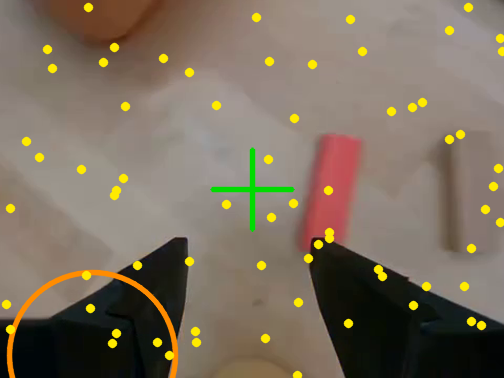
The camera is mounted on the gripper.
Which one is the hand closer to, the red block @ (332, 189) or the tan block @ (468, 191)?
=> red block
